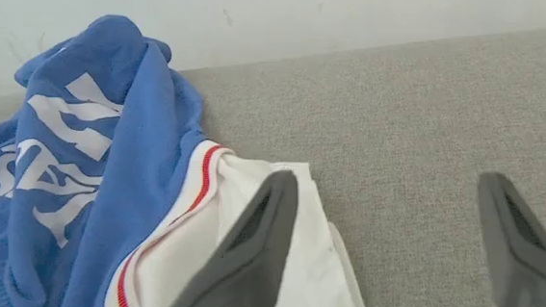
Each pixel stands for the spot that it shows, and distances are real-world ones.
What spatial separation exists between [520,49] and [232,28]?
0.335 meters

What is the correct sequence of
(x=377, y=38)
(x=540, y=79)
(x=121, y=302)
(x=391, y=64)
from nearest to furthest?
(x=121, y=302) → (x=540, y=79) → (x=391, y=64) → (x=377, y=38)

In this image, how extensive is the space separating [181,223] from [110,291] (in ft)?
0.140

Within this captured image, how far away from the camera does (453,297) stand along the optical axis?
186 millimetres

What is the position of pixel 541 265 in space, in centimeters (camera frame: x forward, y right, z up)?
(7.6, 4.7, -2.0)

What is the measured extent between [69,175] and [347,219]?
0.164 metres

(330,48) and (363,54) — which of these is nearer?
(363,54)

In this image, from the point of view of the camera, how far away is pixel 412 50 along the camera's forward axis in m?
0.396

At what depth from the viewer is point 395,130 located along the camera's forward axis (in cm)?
29.2

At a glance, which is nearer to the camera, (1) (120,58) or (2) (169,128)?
(2) (169,128)

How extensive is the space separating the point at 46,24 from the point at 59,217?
424 millimetres

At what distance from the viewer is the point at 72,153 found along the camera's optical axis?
1.045ft

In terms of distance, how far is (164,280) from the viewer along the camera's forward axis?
206 millimetres

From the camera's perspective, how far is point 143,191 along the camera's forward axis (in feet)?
0.884

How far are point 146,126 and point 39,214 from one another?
8.0 cm

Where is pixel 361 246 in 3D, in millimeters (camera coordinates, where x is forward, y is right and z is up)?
(219, 41, -44)

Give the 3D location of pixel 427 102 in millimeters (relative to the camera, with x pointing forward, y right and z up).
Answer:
(313, 104, 36)

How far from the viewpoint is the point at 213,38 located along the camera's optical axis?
59.2cm

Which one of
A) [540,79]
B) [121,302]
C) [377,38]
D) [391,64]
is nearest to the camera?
[121,302]

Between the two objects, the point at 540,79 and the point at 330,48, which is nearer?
the point at 540,79

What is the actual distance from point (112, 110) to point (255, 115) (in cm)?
10.4

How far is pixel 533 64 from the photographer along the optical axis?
32.9cm

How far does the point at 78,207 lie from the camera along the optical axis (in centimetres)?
28.6
